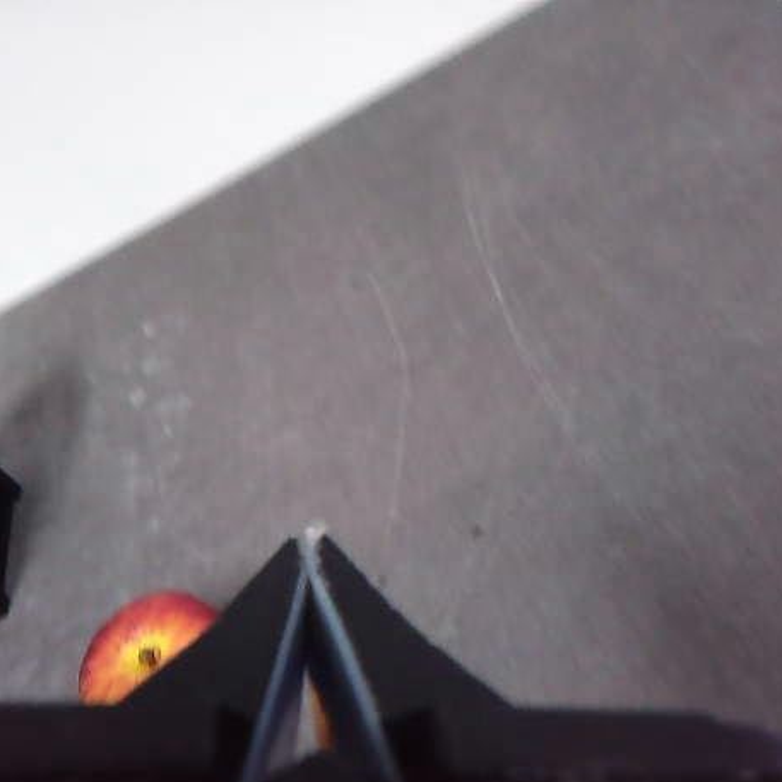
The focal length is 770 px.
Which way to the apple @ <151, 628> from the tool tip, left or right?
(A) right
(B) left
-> (B) left
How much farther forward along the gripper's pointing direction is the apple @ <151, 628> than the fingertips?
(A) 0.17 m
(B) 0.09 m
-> (A) 0.17 m
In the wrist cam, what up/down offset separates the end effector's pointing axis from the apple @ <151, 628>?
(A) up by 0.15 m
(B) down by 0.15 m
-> (B) down by 0.15 m
